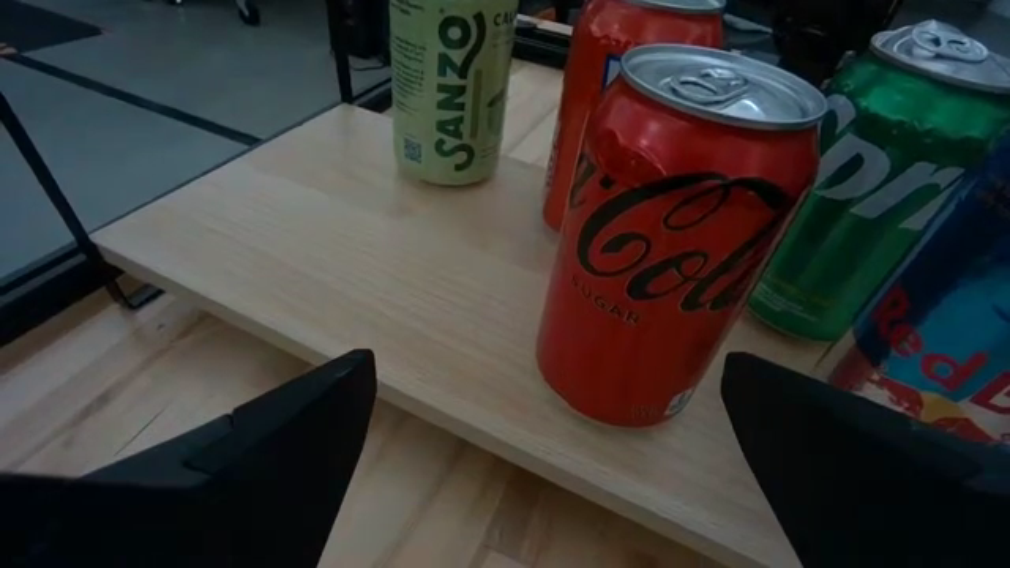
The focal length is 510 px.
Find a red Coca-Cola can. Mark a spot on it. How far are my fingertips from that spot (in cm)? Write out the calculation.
Where the fingertips would meet: at (556, 378), depth ~ 11.0 cm
Red Coca-Cola can: at (663, 237), depth ~ 13.4 cm
Forward = object depth - fingertip depth = 13.4 - 11.0 = 2.4 cm
Right of the fingertips ~ 3.1 cm
Down from the fingertips ~ -3.3 cm
Total distance = sqrt(forward**2 + right**2 + down**2) = sqrt(2.4**2 + 3.1**2 + (-3.3)**2) = 5.1 cm
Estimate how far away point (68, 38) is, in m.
2.493
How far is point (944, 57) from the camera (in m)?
0.173
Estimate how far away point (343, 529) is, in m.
0.201
